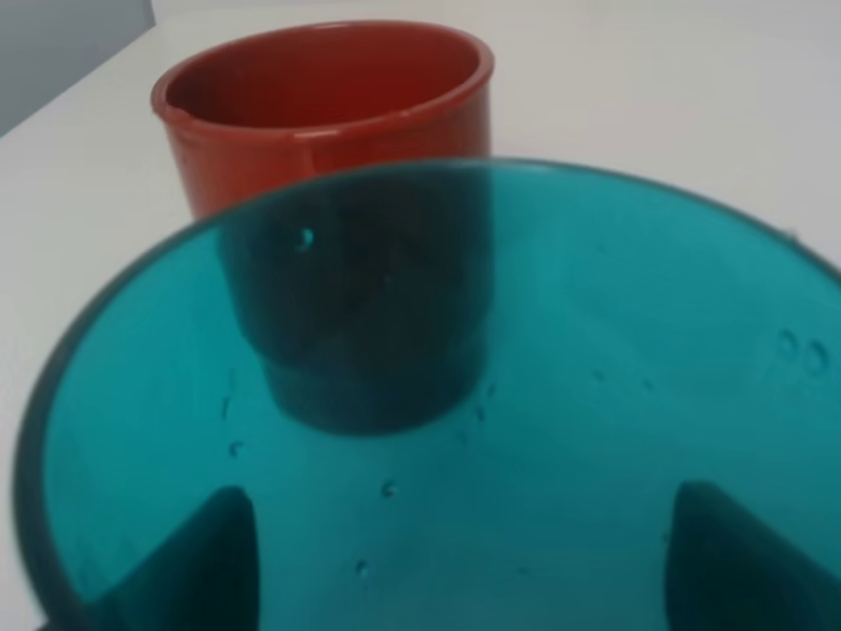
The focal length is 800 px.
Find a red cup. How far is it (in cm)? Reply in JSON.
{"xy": [264, 112], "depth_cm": 22.9}
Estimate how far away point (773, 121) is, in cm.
36.6
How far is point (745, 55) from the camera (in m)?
0.439
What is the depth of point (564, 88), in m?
0.424
